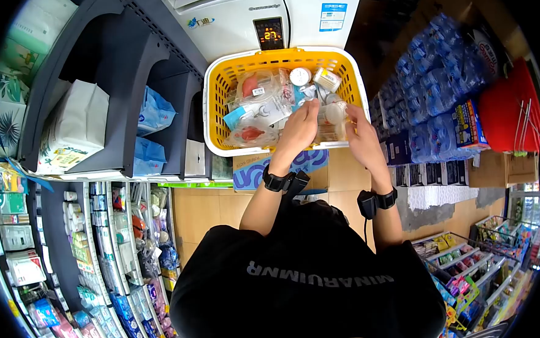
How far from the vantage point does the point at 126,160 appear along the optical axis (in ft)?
0.773

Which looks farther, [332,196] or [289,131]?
[332,196]

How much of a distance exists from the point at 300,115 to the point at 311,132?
0.046 meters

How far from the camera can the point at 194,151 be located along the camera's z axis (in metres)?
0.555

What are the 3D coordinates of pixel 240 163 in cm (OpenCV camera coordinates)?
(-12.4, -2.5, 79.7)

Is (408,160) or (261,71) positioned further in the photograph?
(408,160)

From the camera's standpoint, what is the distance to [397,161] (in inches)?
41.93

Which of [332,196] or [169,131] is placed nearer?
[169,131]

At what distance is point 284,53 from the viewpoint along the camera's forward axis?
1.545 ft

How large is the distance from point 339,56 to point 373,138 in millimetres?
292

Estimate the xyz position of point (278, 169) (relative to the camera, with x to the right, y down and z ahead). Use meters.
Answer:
(0.017, 0.001, 0.373)

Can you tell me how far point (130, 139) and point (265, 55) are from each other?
16.64 inches

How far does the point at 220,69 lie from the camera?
498mm

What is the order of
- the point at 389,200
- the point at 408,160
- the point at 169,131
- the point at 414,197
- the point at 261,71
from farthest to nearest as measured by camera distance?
the point at 414,197 → the point at 408,160 → the point at 261,71 → the point at 169,131 → the point at 389,200

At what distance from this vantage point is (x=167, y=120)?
400mm

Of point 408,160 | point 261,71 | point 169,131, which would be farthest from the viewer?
point 408,160

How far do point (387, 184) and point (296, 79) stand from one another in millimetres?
371

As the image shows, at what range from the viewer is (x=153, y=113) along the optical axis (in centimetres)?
34.6

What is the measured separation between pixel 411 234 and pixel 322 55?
1.960m

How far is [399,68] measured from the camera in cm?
80.1

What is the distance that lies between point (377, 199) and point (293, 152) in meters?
0.210

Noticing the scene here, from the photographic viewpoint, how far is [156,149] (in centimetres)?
38.4

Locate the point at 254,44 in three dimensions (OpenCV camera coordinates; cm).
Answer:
(-4.1, -34.6, 44.7)
